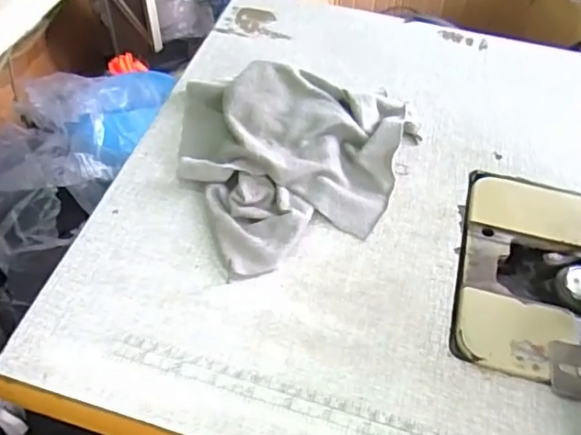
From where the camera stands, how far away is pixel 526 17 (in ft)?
3.60

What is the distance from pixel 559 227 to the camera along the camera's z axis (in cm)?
45.2

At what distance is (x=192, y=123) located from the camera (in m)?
0.51

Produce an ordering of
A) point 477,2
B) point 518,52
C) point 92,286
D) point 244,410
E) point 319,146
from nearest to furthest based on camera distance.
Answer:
point 244,410
point 92,286
point 319,146
point 518,52
point 477,2

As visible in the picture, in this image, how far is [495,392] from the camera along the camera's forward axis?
0.36 m

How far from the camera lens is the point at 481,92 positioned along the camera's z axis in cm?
55.6

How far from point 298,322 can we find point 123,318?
12.0 centimetres

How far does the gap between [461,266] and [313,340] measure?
0.429 feet

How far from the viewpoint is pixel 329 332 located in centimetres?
38.7

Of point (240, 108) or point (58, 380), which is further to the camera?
point (240, 108)

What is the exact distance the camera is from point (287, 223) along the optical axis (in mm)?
430

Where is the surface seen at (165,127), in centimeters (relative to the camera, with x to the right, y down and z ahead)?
(-11.2, -8.2, 50.6)

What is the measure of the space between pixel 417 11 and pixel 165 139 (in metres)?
0.86

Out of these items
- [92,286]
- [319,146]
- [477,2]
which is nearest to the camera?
[92,286]

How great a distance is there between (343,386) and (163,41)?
1.14m

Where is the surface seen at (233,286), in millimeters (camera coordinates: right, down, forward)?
(-41, 50, 405)

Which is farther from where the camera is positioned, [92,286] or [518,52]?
[518,52]

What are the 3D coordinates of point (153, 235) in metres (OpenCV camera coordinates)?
(-0.105, 0.014, 0.432)

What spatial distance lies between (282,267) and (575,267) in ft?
0.75

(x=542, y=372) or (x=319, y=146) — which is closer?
(x=542, y=372)

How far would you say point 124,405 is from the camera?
0.35 metres

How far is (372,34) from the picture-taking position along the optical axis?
59.5 centimetres

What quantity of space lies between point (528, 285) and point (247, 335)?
0.23 m
